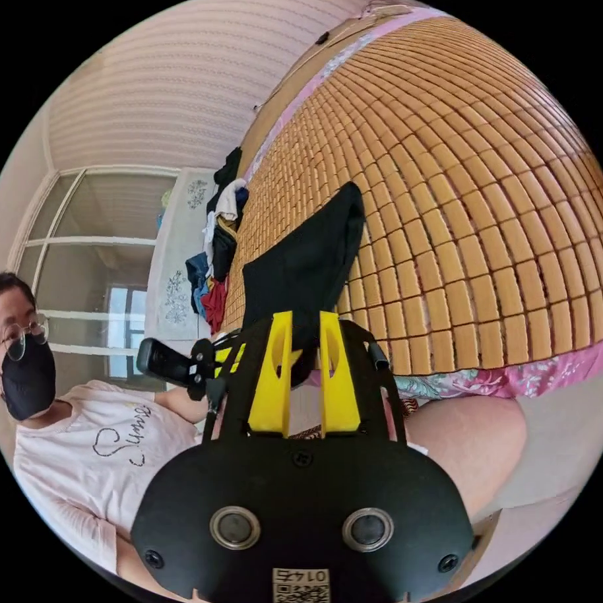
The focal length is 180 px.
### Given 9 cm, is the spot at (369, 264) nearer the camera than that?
nope

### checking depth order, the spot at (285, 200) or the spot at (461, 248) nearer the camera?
spot at (461, 248)

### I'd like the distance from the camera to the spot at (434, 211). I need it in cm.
14.8

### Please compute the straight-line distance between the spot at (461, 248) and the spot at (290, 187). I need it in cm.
42.2

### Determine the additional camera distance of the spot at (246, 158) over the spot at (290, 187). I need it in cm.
58.5

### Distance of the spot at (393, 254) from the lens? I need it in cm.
19.0

